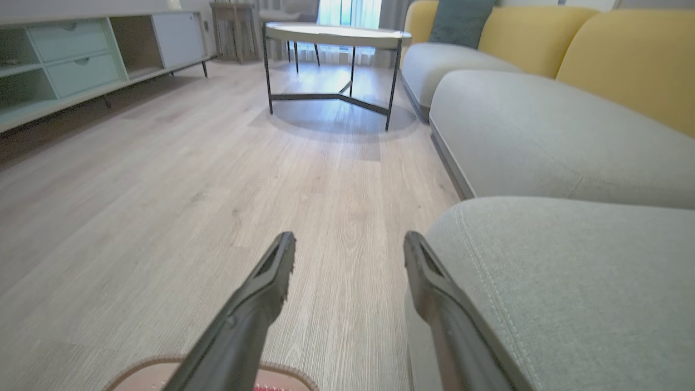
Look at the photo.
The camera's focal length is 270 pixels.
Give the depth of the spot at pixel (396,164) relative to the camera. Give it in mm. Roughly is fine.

1227 millimetres.

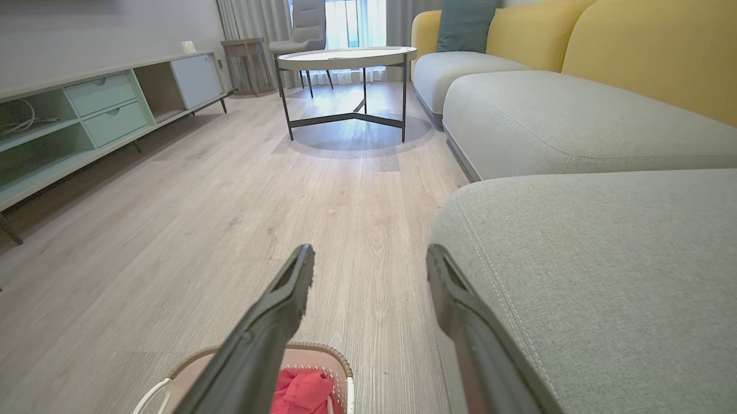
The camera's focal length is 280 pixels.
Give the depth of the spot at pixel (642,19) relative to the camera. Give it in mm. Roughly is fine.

1042 millimetres.

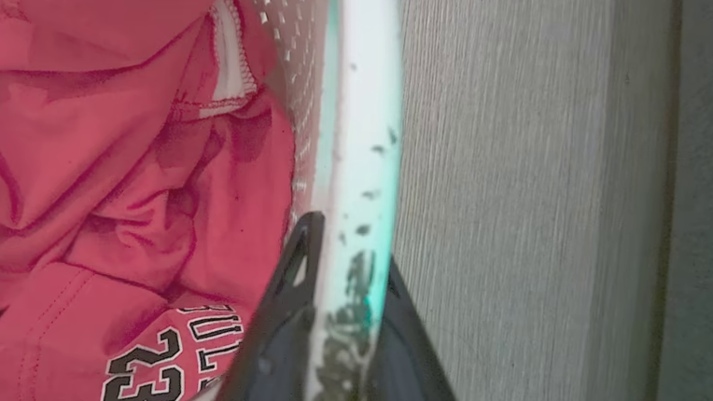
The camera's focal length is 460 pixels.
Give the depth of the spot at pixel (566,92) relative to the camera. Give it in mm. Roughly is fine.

241 millimetres.

